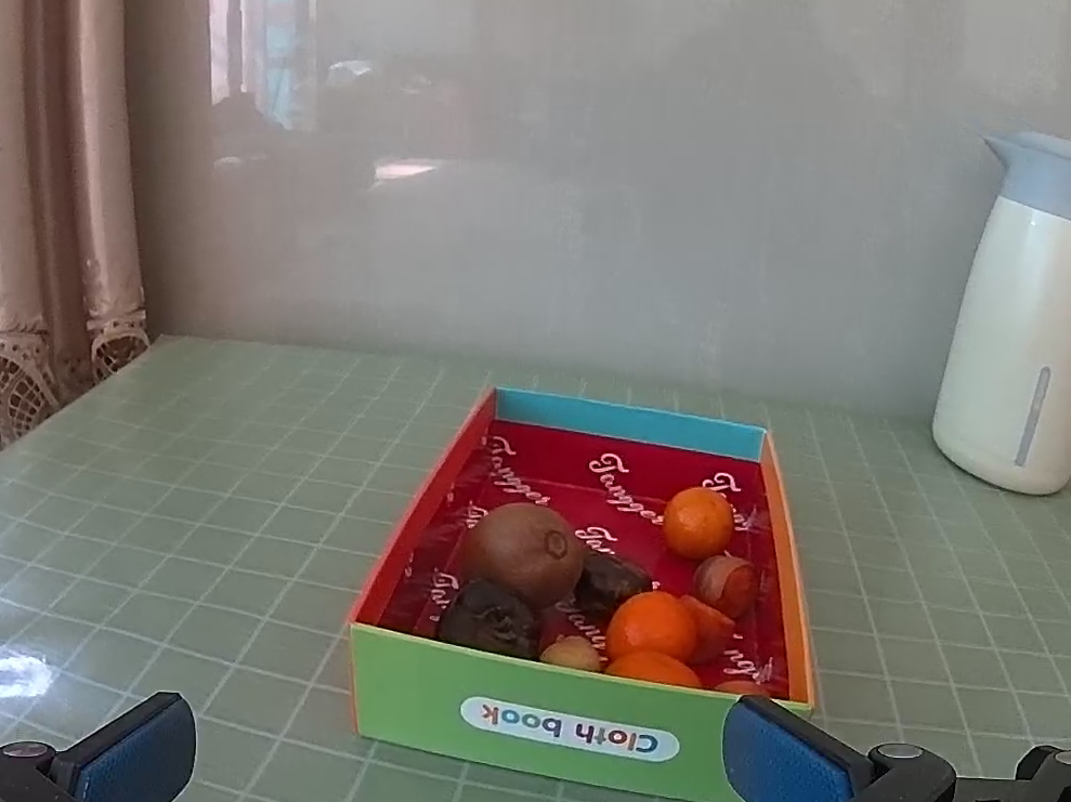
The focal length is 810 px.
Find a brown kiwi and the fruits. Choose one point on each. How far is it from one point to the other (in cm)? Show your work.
Brown kiwi: at (526, 553), depth: about 33.4 cm
Fruits: at (641, 619), depth: about 31.5 cm
Offset in the image plane: about 5.2 cm
Depth offset = 33.4 - 31.5 = 1.9 cm
Total distance = sqrt(offset in the image plane^2 + depth offset^2) = sqrt(5.2^2 + 1.9^2) = 5.5 cm
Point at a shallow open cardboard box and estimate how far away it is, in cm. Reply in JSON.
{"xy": [577, 738], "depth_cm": 26.9}
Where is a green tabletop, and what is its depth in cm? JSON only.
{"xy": [138, 538], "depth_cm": 41.2}
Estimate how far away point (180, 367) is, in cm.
63.4
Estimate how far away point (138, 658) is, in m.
0.33
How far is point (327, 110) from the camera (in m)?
0.63
